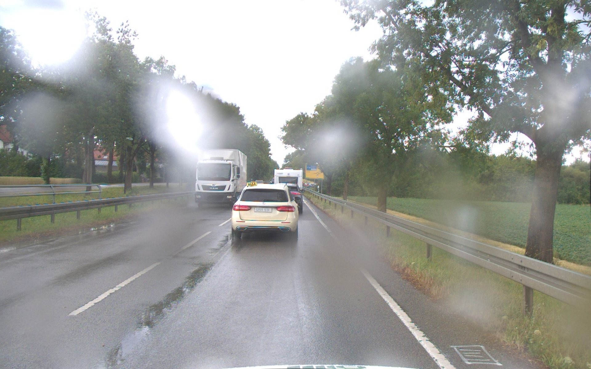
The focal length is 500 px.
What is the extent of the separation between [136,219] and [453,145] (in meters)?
17.3

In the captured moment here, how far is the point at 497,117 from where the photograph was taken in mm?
10385

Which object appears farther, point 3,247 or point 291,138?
point 291,138

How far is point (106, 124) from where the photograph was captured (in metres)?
37.5

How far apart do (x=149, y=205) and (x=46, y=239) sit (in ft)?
48.6

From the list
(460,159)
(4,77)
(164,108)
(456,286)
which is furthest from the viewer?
(164,108)

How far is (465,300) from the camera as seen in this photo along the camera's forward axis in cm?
641

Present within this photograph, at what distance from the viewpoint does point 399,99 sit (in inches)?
1110

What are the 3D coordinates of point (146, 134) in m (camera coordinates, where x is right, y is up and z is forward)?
(-15.70, 4.54, 50.82)

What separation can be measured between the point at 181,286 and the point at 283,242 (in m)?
5.80

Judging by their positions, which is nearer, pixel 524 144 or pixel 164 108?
pixel 524 144

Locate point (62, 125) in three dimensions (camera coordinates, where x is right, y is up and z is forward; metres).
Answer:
(-16.74, 3.74, 34.89)

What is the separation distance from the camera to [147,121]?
148 feet

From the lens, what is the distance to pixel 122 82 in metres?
38.7

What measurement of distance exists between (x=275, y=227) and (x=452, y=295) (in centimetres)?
672

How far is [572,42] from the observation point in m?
6.92

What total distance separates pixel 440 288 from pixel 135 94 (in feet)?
121

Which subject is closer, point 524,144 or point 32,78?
point 524,144

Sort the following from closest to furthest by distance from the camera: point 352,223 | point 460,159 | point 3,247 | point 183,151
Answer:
1. point 3,247
2. point 352,223
3. point 460,159
4. point 183,151

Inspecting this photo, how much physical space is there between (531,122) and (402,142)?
15034 millimetres

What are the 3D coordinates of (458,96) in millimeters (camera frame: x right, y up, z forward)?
(4099, 2116, 12912)

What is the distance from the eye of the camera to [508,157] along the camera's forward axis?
16338 millimetres

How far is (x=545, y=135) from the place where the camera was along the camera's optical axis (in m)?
11.6
